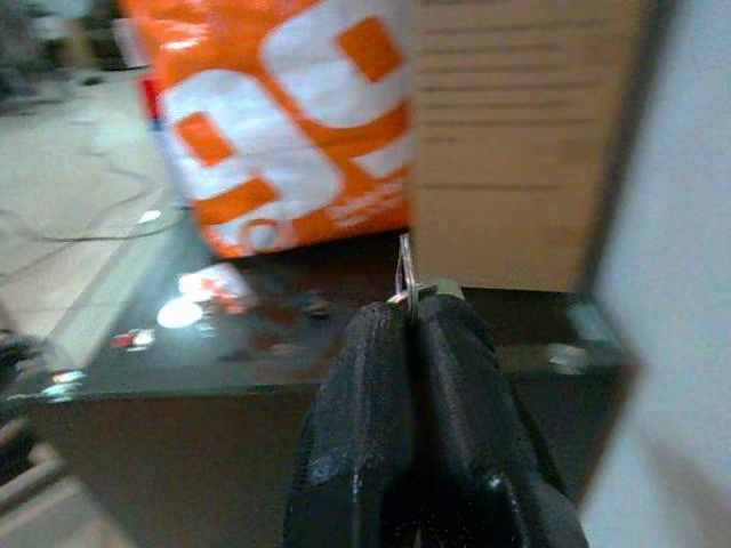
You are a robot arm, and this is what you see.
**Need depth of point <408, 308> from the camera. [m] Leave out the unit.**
0.091

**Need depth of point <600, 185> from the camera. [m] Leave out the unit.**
0.364

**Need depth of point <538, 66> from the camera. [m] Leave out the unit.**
0.325

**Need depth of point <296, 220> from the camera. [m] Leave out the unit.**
0.501

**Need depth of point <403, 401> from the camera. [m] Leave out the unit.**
0.065

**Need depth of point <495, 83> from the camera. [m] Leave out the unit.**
0.336

